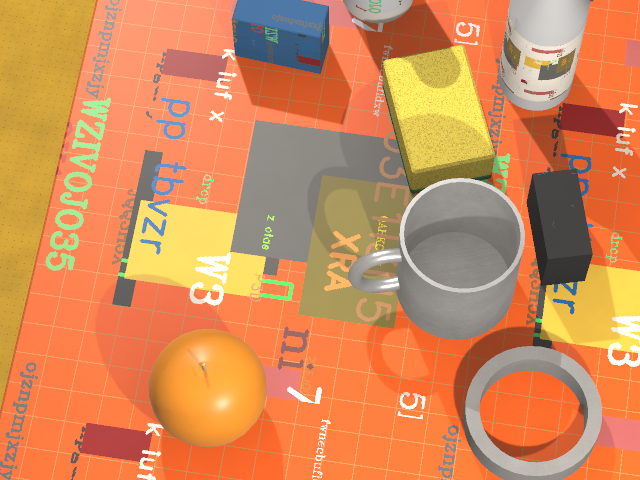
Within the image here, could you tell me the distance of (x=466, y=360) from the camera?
1.459 metres

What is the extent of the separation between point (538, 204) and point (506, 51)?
0.401ft

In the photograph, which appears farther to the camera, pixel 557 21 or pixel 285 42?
pixel 285 42

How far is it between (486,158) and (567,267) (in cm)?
10.1

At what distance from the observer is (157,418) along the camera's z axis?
55.32 inches

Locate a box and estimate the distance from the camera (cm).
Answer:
[282, 32], 150.6 cm

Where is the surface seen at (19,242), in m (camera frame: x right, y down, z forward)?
(-0.353, 0.003, 2.380)

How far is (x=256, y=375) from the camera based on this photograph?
1.393 metres

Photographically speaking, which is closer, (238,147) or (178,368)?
(178,368)

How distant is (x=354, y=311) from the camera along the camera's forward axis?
147.5 cm

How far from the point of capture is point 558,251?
4.717 ft

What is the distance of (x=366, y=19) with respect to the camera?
1.568 metres

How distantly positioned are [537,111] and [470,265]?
0.140 meters

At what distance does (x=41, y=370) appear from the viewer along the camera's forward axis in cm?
145.8

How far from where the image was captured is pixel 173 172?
4.988ft

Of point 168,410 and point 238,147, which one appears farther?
point 238,147

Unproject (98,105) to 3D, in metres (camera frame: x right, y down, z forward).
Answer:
(-0.169, -0.102, 1.543)

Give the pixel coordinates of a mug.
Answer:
(455, 254)

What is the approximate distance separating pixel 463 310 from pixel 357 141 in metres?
0.185
